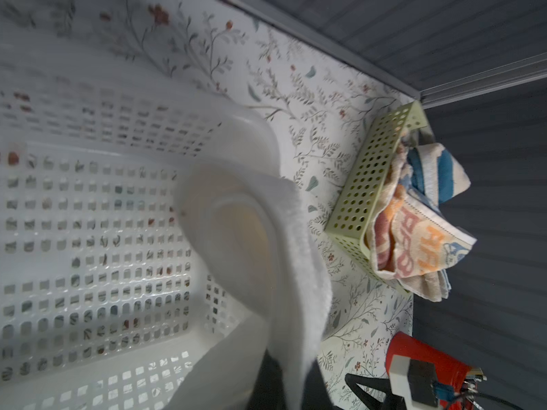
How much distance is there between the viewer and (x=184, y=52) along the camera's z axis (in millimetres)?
261

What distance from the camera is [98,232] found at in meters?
0.21

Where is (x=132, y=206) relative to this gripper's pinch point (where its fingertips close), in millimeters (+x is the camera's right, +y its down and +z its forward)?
(-130, -49, 120)

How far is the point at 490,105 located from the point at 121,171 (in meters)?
0.76

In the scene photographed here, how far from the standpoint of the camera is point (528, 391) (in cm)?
48.8

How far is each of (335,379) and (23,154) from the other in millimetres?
530

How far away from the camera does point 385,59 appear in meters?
0.48

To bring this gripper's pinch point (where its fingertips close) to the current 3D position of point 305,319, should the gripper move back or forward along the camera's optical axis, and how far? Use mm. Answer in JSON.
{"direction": "back", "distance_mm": 24}

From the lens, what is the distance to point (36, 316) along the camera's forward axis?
196 mm

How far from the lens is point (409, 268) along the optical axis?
36.5cm

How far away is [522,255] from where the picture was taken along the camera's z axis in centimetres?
48.9

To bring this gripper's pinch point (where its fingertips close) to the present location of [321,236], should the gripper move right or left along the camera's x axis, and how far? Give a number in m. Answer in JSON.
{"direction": "right", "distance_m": 0.080}

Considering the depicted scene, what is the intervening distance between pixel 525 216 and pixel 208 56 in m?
0.70

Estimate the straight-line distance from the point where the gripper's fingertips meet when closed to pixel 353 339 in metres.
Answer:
0.46

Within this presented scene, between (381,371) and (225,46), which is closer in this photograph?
(225,46)

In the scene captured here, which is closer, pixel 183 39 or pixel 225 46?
pixel 183 39

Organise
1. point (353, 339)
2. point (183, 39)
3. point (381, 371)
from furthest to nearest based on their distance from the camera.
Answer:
1. point (381, 371)
2. point (353, 339)
3. point (183, 39)

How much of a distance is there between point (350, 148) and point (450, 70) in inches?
13.18

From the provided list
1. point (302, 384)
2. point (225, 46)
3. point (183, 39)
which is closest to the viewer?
point (302, 384)

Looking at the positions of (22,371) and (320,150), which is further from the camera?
(320,150)

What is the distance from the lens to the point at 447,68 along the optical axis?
1.649 ft

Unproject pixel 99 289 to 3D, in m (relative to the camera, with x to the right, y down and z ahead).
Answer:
(-0.157, 0.072, 0.219)

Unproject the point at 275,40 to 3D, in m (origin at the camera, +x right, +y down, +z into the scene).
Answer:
(0.003, -0.216, 0.325)

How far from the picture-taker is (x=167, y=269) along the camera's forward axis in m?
0.24

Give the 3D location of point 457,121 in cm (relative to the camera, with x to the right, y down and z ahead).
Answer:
(49.4, -20.8, 58.4)

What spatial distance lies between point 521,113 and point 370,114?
36.0 centimetres

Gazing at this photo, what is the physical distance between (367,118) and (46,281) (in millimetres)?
509
